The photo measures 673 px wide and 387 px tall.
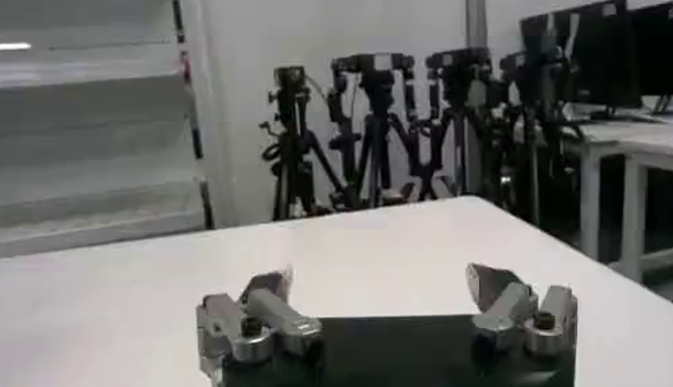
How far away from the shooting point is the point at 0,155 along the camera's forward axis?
1.332 meters

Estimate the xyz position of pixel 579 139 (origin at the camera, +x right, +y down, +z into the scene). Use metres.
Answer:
(0.697, -0.156, 1.218)

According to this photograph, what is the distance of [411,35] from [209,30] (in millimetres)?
764

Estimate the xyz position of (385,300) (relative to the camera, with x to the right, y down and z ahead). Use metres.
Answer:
(0.051, 0.109, 0.454)

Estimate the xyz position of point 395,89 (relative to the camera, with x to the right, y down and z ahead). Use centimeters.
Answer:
(20.1, -35.4, 149.8)

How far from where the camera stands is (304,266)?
559 mm

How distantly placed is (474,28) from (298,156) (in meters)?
1.083

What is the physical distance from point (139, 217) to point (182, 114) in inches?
15.84

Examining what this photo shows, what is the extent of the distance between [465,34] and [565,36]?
1.348 ft

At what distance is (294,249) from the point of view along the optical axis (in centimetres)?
62.0

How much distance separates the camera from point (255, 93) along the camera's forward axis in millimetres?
1635

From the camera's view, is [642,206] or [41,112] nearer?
[642,206]

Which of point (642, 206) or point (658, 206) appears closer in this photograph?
point (642, 206)

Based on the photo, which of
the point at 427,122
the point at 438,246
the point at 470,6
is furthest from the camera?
the point at 470,6

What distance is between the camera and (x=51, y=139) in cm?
134.8

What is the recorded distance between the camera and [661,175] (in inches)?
76.87

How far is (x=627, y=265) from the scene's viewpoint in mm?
1211

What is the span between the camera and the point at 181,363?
388 mm

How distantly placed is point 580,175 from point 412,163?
0.544 meters

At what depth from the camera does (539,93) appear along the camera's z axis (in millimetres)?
1394

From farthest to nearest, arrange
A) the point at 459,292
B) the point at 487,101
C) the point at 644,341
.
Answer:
the point at 487,101 → the point at 459,292 → the point at 644,341

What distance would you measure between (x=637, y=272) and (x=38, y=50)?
1830 mm

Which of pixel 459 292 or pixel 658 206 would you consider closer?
pixel 459 292
